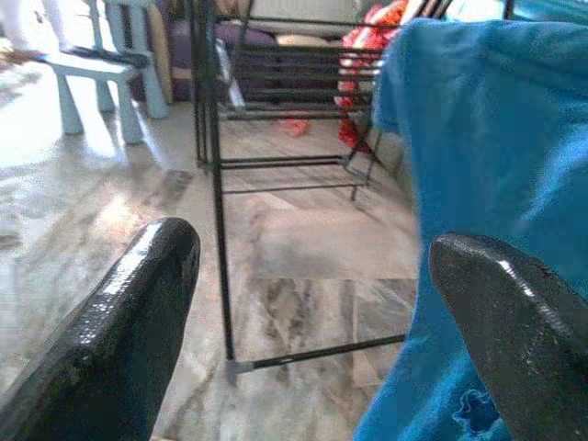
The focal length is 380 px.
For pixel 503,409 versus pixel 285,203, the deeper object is pixel 285,203.
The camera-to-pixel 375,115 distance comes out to 31.7 cm.
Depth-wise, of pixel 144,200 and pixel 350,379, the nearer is pixel 350,379.
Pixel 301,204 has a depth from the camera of 119.1 cm.
